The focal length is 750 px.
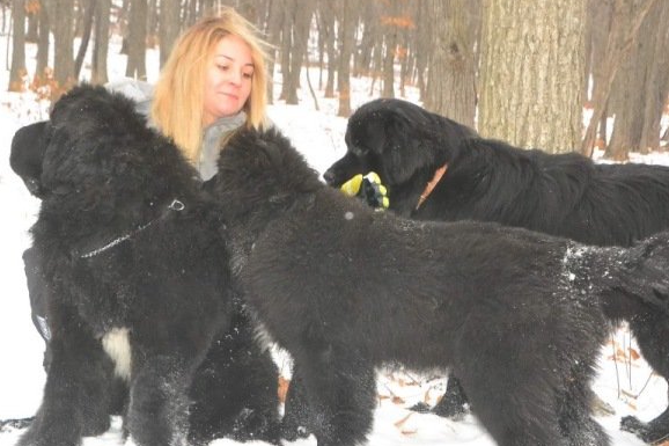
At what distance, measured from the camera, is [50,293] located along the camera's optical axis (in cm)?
311

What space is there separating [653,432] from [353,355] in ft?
6.27

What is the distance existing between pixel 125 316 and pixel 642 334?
7.60 ft

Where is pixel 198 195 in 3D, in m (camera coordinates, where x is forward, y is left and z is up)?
(3.31, 0.60, 0.12)

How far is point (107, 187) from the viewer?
10.3 ft

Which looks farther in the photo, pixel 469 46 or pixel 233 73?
pixel 469 46

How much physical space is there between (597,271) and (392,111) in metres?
1.60

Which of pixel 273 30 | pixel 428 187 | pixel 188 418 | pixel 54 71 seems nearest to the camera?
pixel 188 418

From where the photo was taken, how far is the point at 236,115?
3.98 meters

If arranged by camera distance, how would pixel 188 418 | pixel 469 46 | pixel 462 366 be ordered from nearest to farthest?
pixel 462 366, pixel 188 418, pixel 469 46

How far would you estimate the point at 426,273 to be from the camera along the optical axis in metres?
2.86

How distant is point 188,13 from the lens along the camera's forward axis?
103 feet

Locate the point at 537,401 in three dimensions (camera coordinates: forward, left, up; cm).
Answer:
(268, -74, -64)

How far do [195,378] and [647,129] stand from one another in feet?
61.8

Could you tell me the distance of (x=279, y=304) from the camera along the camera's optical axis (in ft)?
10.1

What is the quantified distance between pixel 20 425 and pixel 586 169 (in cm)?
299

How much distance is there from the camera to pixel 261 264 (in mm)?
3145

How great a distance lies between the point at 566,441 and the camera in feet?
9.39

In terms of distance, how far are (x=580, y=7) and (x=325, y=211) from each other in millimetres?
2377

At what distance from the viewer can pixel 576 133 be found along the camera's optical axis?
4723 millimetres

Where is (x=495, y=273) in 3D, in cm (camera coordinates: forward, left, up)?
(273, -59, -19)

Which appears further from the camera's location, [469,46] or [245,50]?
[469,46]

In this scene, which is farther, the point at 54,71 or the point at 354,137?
the point at 54,71
